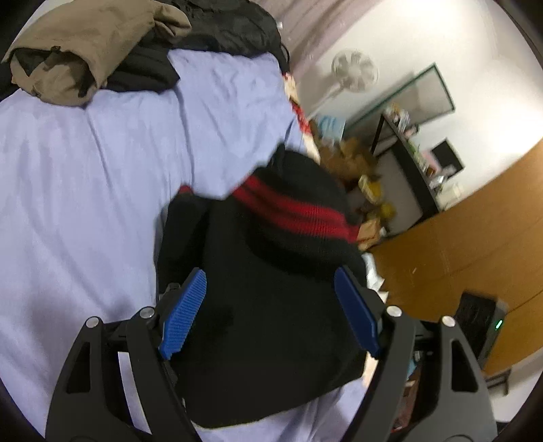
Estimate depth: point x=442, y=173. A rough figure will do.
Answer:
Approximately 106 centimetres.
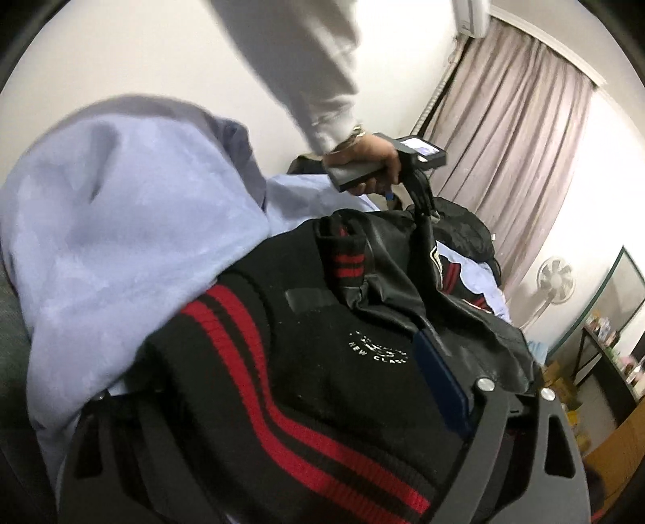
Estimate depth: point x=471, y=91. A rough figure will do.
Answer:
Approximately 121 centimetres.
